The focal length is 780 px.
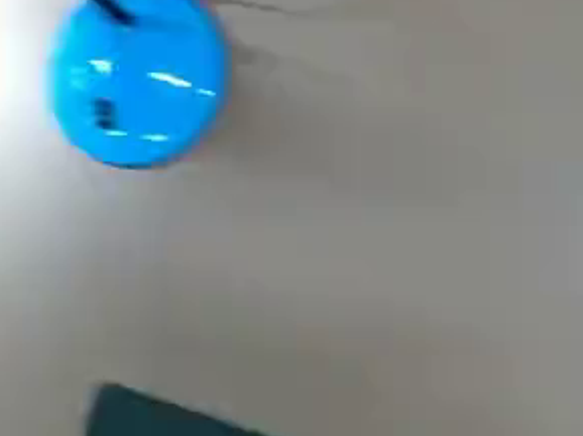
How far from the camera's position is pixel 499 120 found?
52.4 cm

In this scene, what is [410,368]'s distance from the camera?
528mm

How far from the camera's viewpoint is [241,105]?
1.913ft

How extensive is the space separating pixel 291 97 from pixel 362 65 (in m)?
0.06

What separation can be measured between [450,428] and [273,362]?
0.430 ft

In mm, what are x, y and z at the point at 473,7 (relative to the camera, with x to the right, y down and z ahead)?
(128, -150, 537)

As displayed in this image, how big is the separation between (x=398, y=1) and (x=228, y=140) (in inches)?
6.25

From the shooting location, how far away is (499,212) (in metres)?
0.52

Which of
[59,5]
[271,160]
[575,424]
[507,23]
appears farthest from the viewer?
[59,5]

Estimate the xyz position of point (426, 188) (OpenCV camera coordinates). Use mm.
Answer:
(94, -20, 536)

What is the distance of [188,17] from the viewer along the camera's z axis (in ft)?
1.93

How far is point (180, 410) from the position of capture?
0.57m

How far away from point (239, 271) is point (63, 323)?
13.9cm

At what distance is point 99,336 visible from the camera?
59.9 cm

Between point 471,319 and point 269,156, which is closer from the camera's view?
point 471,319

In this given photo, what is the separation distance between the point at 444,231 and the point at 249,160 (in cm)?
15.1

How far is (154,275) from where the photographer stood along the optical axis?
59.1 cm

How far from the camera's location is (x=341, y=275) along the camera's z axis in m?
0.55

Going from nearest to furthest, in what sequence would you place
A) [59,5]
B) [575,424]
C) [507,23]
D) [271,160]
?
[575,424], [507,23], [271,160], [59,5]

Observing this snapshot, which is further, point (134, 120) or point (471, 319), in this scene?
point (134, 120)

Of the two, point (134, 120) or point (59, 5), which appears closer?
point (134, 120)

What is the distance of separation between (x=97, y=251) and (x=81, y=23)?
6.66 inches

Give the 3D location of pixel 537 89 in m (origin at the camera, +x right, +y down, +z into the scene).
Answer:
(0.169, -0.089, 0.518)
